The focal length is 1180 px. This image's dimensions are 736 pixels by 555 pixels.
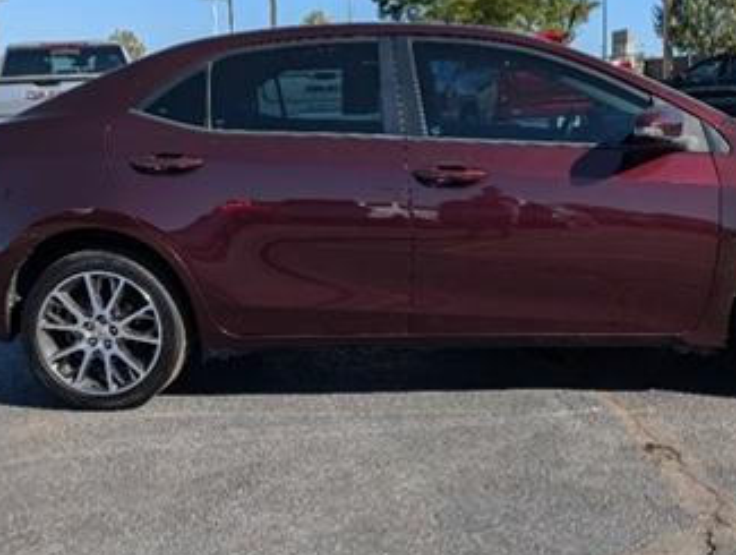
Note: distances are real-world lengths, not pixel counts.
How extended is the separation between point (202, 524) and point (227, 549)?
0.22m

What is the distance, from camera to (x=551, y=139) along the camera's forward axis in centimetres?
479

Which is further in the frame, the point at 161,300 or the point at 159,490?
the point at 161,300

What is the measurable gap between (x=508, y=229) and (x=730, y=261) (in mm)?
921

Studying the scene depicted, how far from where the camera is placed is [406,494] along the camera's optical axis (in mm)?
4067

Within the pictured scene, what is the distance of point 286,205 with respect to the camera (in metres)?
4.84

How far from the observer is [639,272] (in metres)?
4.74

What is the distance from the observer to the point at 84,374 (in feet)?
16.7

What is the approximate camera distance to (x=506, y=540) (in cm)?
366

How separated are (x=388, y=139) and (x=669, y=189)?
3.83 ft

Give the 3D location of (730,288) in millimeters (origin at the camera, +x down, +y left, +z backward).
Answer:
(47, -1493, -4768)

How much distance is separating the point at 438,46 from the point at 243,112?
87 centimetres

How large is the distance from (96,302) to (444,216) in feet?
4.99

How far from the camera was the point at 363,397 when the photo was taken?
519cm

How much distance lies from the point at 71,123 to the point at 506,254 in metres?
1.92

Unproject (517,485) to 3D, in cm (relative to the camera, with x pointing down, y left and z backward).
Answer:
(72, -52, -408)

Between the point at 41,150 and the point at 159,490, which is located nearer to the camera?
the point at 159,490

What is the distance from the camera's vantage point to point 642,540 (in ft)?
11.9

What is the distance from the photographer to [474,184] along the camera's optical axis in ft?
15.6

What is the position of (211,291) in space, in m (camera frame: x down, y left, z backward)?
(0.06, 0.65, -4.95)
